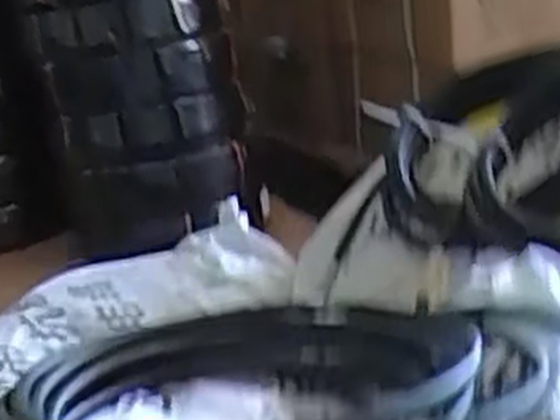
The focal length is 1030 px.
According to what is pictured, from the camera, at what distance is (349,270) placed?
1.080 meters

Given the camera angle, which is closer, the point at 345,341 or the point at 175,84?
the point at 345,341

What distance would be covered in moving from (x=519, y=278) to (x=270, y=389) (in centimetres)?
19.6

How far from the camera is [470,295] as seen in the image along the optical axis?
2.379 feet

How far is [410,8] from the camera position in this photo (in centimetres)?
207.3

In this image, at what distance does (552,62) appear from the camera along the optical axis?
1.025 m

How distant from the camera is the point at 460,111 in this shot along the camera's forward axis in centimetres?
109.4

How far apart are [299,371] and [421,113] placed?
1.419ft

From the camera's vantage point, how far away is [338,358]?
693 mm

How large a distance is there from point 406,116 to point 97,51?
3.056 ft

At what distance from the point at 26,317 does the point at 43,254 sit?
0.915m

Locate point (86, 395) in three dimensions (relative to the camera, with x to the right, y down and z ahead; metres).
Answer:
(-0.121, 0.116, 0.643)

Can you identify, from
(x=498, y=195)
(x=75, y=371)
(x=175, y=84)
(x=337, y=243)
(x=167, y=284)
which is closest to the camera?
(x=75, y=371)

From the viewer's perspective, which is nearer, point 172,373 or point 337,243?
point 172,373

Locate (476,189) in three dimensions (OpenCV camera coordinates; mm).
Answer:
(180, -19, 944)

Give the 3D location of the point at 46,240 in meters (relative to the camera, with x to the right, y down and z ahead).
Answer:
(-0.464, 0.060, 2.041)

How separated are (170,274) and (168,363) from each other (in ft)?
1.922

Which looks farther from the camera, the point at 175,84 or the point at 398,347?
the point at 175,84

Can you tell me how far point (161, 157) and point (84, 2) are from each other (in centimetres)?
31.2

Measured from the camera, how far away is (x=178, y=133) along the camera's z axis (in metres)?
1.893

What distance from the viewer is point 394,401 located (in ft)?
1.758

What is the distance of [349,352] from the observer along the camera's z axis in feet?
2.282

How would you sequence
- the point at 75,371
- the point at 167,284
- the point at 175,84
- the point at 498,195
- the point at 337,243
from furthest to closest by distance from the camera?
1. the point at 175,84
2. the point at 167,284
3. the point at 337,243
4. the point at 498,195
5. the point at 75,371
